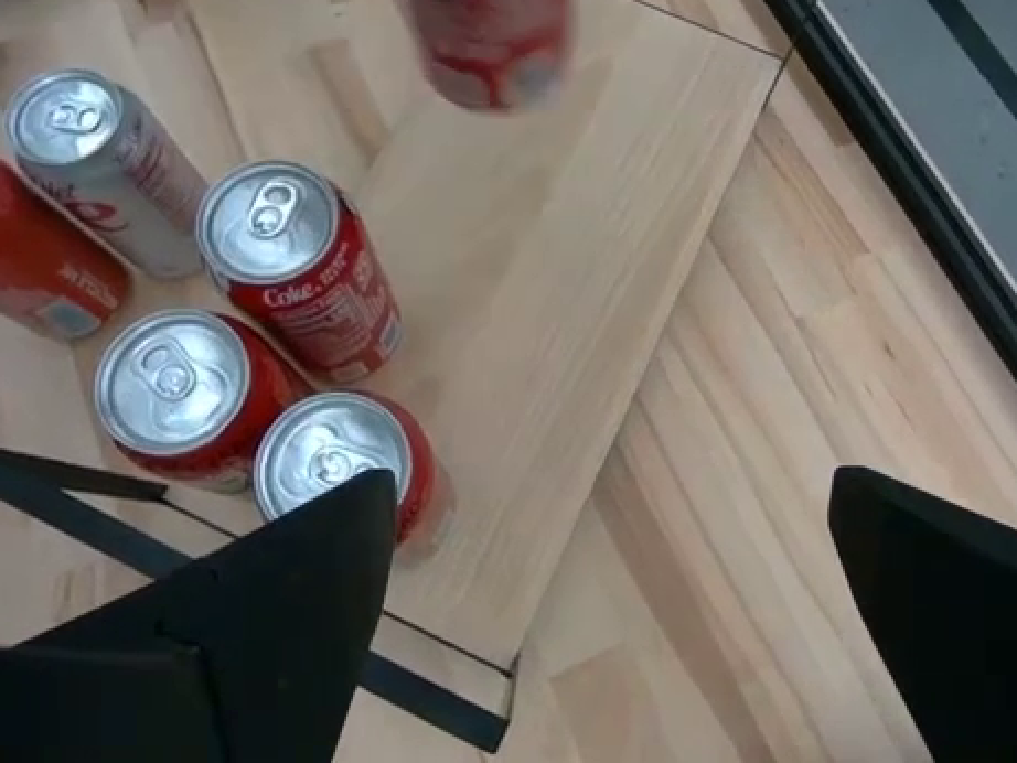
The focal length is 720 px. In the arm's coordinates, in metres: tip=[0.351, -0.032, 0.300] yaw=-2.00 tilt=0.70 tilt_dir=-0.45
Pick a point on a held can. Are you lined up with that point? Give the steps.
Held can: at (495, 23)
Spot straight below the gripper: (567, 587)
Offset right in the picture ~ -0.030 m
Offset up in the picture ~ 0.171 m
Picture right, in the arm's axes = (cos(yaw), sin(yaw)) = (cos(-2.00), sin(-2.00)) = (-0.416, -0.909)
Picture up, in the arm's axes = (-sin(yaw), cos(yaw)) = (0.909, -0.416)
Move = offset right * picture right + offset up * picture up = -0.030 * (-0.416, -0.909) + 0.171 * (0.909, -0.416) = (0.168, -0.044) m
Goal = tip + move = (0.351, -0.032) + (0.168, -0.044) = (0.519, -0.076) m
Distance to move = sqrt(0.168**2 + (-0.044)**2) = 0.174 m
Lined up (within 0.02 m)? 0.174 >= 0.02, so no
